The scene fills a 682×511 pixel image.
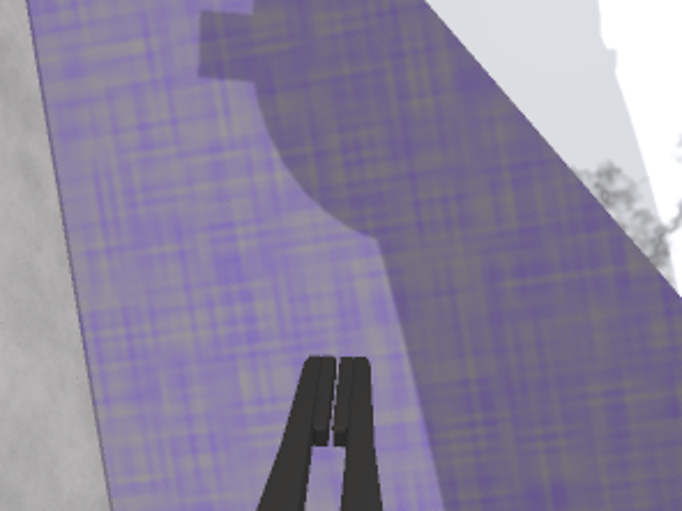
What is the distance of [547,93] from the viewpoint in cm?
20.0

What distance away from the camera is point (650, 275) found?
200mm

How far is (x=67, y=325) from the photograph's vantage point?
724 mm

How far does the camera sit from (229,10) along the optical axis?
0.212 meters

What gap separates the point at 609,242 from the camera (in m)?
0.201

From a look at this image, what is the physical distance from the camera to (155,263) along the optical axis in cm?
22.2
